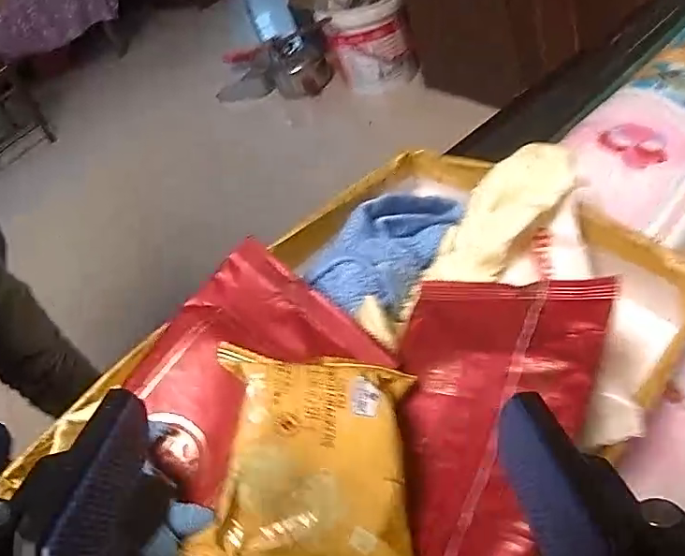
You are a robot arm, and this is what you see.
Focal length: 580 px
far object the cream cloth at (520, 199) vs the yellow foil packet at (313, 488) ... The cream cloth
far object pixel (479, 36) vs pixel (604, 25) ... Pixel (479, 36)
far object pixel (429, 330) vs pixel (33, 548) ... Pixel (429, 330)
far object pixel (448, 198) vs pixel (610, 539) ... Pixel (448, 198)
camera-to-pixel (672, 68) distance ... 35.8 centimetres
